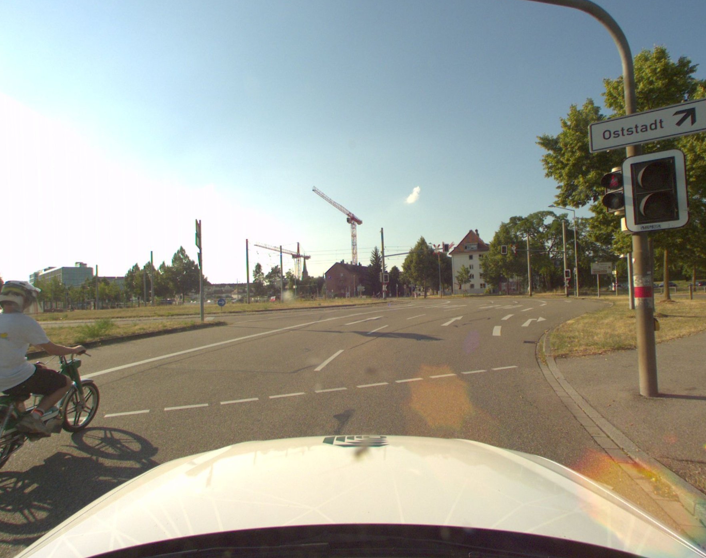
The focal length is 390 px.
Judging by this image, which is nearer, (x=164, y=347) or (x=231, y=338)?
(x=164, y=347)

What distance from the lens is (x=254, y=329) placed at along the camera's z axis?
646 inches

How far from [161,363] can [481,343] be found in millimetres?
8077

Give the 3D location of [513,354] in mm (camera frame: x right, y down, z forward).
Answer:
(3617, 1689, 8766)

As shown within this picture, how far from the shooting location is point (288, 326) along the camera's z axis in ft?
57.0

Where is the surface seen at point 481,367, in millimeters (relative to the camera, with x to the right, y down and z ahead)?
(2428, 1677, 7383)

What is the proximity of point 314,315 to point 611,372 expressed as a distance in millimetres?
19269

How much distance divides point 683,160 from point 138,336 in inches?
594

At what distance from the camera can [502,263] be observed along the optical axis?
57.9 meters

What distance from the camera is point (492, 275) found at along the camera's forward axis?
239 ft

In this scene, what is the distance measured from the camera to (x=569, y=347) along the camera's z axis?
346 inches

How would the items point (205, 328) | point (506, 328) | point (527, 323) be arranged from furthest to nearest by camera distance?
1. point (205, 328)
2. point (527, 323)
3. point (506, 328)

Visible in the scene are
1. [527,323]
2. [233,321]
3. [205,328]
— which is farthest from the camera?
[233,321]

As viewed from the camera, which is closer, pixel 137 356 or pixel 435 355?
pixel 435 355

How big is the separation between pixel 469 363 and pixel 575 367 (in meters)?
1.87

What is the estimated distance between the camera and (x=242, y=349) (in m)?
10.5

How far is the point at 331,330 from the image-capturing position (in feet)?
50.5

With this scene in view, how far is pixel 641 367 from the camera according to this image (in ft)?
22.3

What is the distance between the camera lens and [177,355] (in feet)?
31.9

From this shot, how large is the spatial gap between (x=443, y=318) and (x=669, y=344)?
10.9 metres

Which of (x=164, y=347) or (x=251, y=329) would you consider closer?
(x=164, y=347)

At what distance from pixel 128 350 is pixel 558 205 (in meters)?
15.9

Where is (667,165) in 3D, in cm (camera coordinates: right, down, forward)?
(390, -139, 490)
